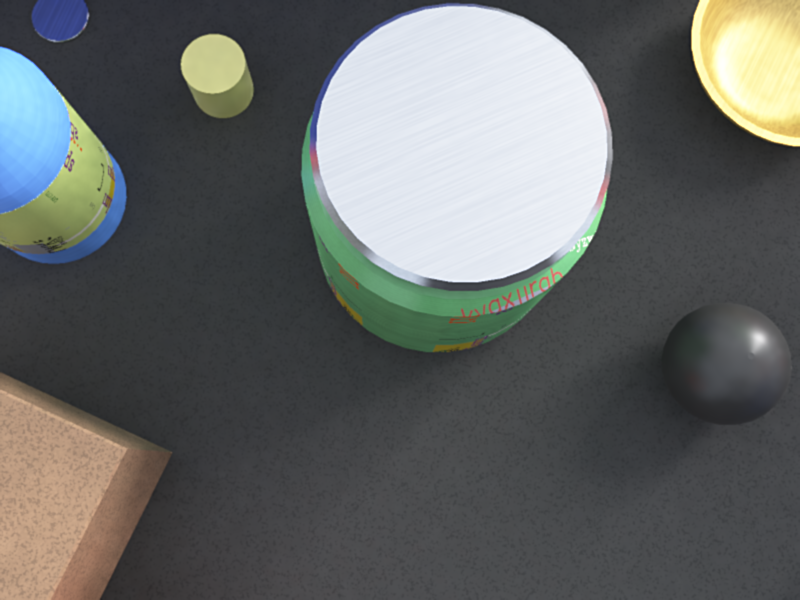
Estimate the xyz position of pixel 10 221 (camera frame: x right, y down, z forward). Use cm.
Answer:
(-12.2, -2.5, 27.4)

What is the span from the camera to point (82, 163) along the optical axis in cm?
28.3

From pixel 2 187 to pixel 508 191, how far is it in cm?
14.7

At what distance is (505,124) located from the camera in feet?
0.769

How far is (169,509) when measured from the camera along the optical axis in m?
0.311

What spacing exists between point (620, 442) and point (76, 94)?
0.247m

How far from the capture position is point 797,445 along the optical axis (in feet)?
1.057

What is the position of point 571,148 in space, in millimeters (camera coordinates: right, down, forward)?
(46, -41, 234)

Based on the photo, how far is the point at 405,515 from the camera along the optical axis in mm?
313

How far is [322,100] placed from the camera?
0.234 meters

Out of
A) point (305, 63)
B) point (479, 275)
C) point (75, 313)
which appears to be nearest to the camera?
point (479, 275)

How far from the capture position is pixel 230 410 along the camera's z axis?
1.045ft

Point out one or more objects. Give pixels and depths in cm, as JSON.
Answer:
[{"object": "ball", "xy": [726, 364], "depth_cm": 28.5}, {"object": "jar", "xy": [453, 173], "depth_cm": 23.1}]

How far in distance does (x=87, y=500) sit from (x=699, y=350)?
19.9 cm

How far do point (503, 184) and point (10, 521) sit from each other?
170 mm

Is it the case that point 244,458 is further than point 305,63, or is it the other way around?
point 305,63

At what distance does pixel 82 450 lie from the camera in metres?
0.255

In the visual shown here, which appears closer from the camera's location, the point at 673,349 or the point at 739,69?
the point at 673,349
